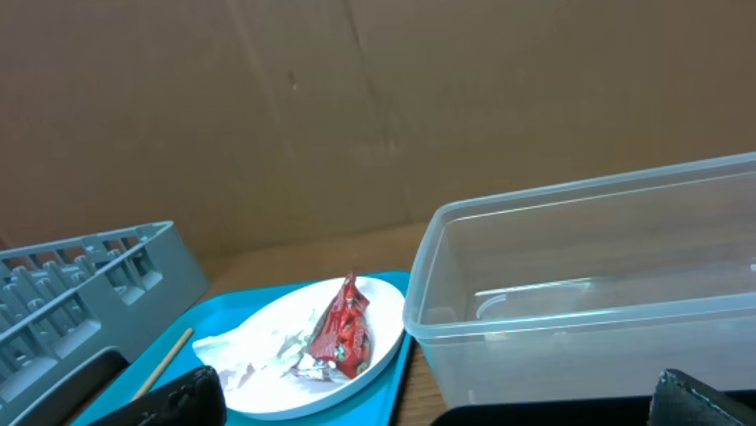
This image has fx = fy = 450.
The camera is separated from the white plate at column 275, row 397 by 38 cm.
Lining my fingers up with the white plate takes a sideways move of 14 cm to the left.
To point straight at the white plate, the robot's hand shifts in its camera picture down.
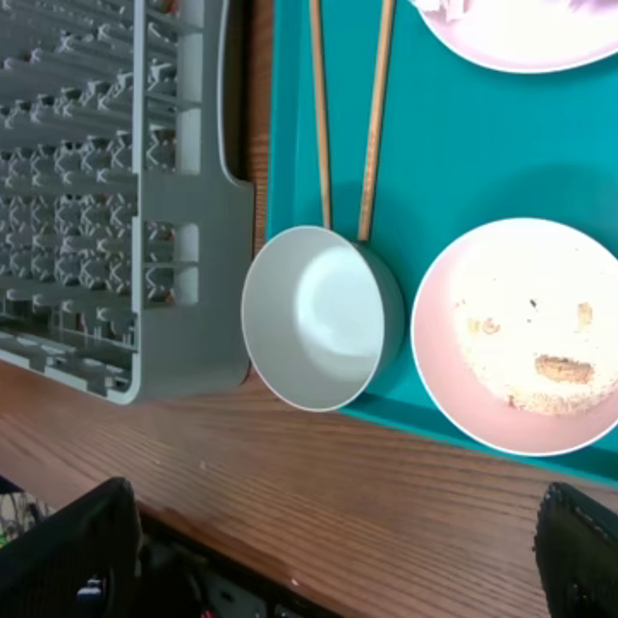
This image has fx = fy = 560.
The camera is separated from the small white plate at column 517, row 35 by 31 cm.
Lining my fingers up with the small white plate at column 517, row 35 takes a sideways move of 10 cm to the right.
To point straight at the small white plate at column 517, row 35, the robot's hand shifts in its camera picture up.
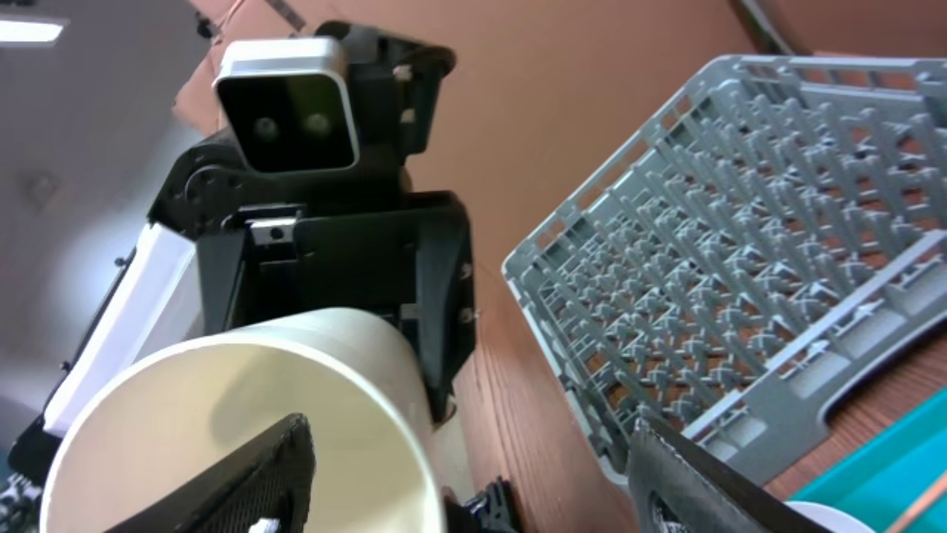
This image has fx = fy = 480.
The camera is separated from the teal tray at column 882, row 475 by 37 cm.
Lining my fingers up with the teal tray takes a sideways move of 32 cm to the right.
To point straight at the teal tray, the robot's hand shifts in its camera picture down.
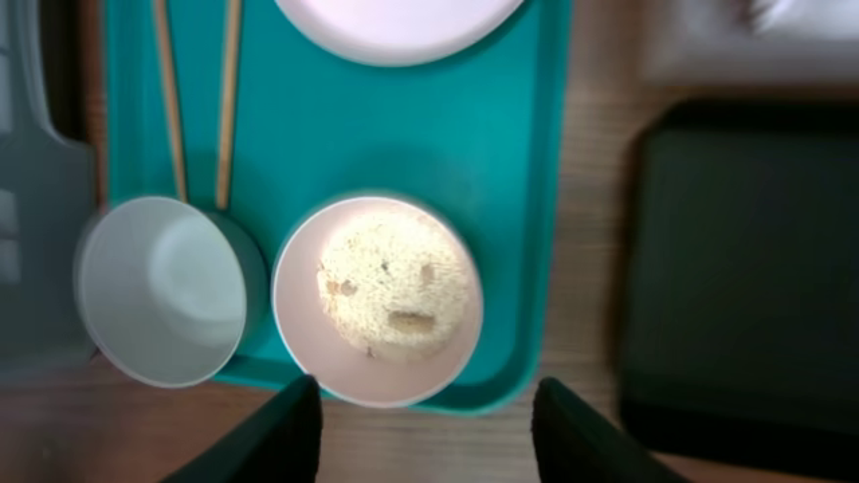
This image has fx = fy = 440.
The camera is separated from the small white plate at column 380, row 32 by 27 cm.
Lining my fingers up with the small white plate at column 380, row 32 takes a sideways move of 3 cm to the left.
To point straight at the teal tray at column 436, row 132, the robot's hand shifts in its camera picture up.
